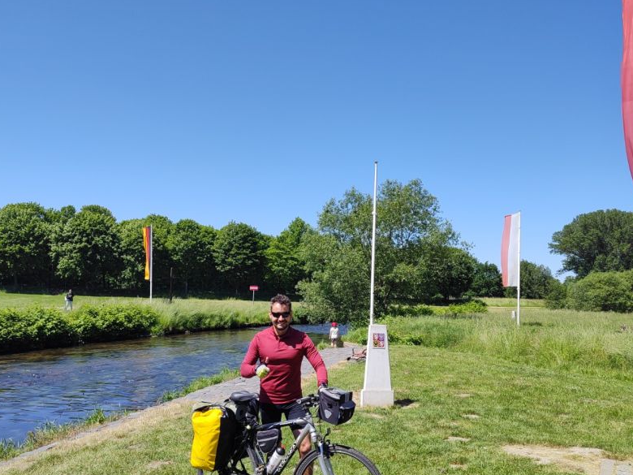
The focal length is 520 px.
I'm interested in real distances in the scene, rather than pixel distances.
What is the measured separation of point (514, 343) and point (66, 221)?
6310cm

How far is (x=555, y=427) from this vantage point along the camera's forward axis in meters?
7.27

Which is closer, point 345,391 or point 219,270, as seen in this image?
point 345,391

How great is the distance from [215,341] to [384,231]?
1765cm

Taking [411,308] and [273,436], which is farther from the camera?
[411,308]

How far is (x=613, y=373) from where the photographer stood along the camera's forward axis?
13.0 meters

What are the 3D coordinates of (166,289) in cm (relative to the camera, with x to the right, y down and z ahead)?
(-2024, 708, 6985)

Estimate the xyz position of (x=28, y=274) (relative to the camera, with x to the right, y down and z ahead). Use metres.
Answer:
(-33.65, 4.42, 60.68)

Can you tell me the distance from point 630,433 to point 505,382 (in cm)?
446

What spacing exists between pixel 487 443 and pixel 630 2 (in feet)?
18.4

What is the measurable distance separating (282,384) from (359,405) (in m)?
5.09

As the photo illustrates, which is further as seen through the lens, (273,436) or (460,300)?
(460,300)

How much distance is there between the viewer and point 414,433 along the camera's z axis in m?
6.85

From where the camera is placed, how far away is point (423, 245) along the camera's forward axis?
4083 centimetres

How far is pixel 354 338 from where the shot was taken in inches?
936

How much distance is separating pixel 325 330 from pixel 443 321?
64.3 feet

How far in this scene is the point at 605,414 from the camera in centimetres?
812

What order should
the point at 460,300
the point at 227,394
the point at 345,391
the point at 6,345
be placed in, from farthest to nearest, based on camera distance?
the point at 460,300, the point at 6,345, the point at 227,394, the point at 345,391

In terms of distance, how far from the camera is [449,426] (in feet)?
23.9

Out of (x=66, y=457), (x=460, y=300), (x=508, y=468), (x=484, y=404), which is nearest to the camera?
(x=508, y=468)

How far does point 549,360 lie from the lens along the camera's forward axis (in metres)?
15.1

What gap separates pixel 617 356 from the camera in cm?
1408

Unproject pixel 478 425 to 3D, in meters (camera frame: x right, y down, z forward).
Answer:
(2.35, 2.74, 7.35)
